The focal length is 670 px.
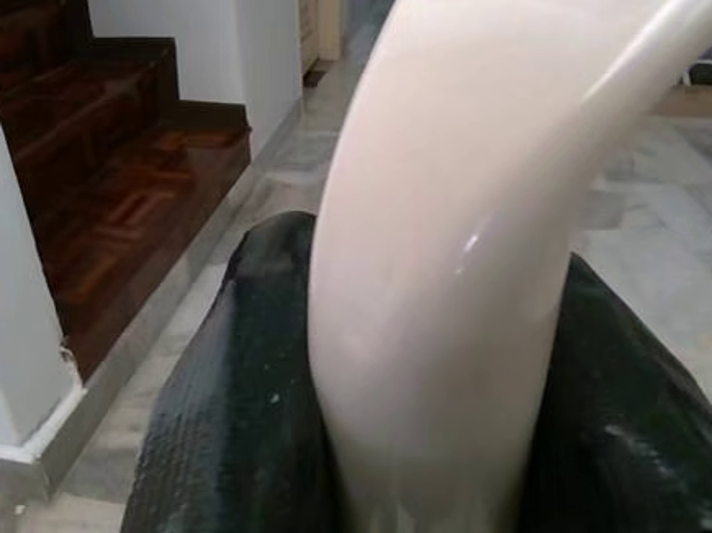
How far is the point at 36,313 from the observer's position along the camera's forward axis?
2.959 ft

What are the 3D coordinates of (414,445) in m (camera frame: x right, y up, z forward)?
(0.005, -0.016, 0.060)

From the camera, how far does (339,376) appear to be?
5.9 cm

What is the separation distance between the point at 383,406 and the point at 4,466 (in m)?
1.036

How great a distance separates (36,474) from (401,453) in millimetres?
1017

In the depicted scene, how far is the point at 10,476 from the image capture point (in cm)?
93.1

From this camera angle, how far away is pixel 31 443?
3.021 feet

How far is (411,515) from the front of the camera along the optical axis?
62 mm

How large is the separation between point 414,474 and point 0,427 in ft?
3.233

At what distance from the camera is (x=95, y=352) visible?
104.9 centimetres

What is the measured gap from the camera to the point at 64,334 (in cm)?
99.8

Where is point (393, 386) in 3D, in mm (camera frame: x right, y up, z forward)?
(3, -10, 58)

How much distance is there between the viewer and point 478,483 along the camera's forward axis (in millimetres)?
63

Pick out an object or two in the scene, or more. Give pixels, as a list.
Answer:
- dustpan handle (514, 143)
